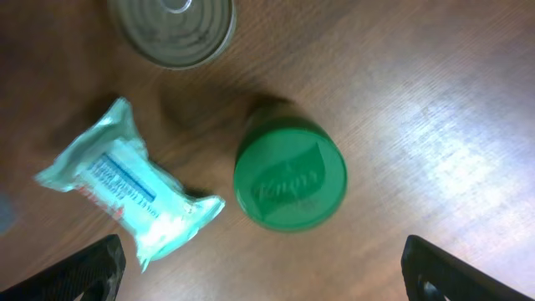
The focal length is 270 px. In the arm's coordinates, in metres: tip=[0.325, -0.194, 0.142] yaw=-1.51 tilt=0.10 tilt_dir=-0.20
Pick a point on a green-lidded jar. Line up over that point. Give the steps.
Green-lidded jar: at (290, 172)
Going straight down, the gripper lands at: (262, 176)
Error right in the picture: about 0.015 m
Error up in the picture: about 0.003 m
Picture right, in the arm's axes = (cos(yaw), sin(yaw)) = (cos(-1.51), sin(-1.51)) = (0.061, -0.998)
Picture up, in the arm's axes = (-sin(yaw), cos(yaw)) = (0.998, 0.061)
Move = error right * picture right + error up * picture up = 0.015 * (0.061, -0.998) + 0.003 * (0.998, 0.061) = (0.004, -0.015) m
Target = tip + move = (0.325, -0.194) + (0.004, -0.015) = (0.329, -0.209) m
Distance to move = sqrt(0.004^2 + (-0.015)^2) = 0.016 m
Lined up to begin with (within 0.02 m)? 0.016 < 0.02, so yes
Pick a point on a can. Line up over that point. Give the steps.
Can: at (177, 32)
Going straight down, the gripper lands at: (262, 176)
Error right in the picture: about -0.054 m
Error up in the picture: about 0.079 m
Picture right, in the arm's axes = (cos(yaw), sin(yaw)) = (cos(-1.51), sin(-1.51)) = (0.061, -0.998)
Picture up, in the arm's axes = (-sin(yaw), cos(yaw)) = (0.998, 0.061)
Move = error right * picture right + error up * picture up = -0.054 * (0.061, -0.998) + 0.079 * (0.998, 0.061) = (0.076, 0.059) m
Target = tip + move = (0.325, -0.194) + (0.076, 0.059) = (0.401, -0.135) m
Distance to move = sqrt(0.076^2 + 0.059^2) = 0.096 m
Lined up to begin with (within 0.02 m)? 0.096 >= 0.02, so no
